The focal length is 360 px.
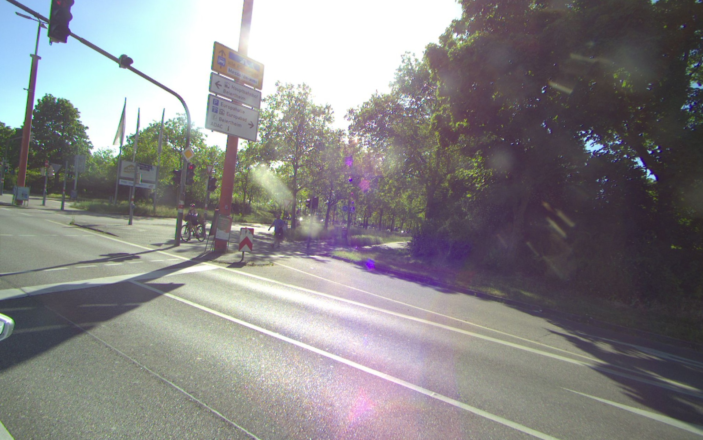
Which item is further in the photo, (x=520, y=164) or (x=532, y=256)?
(x=532, y=256)

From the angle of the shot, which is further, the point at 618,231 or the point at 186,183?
the point at 618,231

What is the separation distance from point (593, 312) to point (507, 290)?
2.49m

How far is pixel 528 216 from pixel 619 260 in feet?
16.5

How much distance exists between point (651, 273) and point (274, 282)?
10967mm

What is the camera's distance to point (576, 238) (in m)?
12.9

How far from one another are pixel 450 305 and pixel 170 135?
38508mm

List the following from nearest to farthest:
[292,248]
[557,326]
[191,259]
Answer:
[557,326], [191,259], [292,248]

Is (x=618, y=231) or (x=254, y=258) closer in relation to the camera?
(x=254, y=258)

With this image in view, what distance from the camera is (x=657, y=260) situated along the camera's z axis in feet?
36.3

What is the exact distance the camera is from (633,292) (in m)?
10.6

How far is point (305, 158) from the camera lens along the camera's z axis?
125 ft

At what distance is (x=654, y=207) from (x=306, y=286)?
13.5 metres

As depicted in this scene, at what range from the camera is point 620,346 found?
7.04 metres

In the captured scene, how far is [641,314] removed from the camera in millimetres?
9968

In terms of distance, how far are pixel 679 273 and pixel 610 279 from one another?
194cm

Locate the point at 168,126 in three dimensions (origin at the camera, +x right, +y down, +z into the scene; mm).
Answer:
(-20028, -10812, 39332)

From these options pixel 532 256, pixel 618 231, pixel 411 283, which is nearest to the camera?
pixel 411 283

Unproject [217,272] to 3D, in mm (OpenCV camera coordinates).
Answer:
(-3481, 1052, 9274)

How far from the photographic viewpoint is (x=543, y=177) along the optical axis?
11241 mm

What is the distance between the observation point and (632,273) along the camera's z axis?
10966 millimetres

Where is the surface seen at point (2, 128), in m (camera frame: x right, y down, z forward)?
(-53.21, -14.75, 54.89)

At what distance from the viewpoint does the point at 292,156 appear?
115 feet
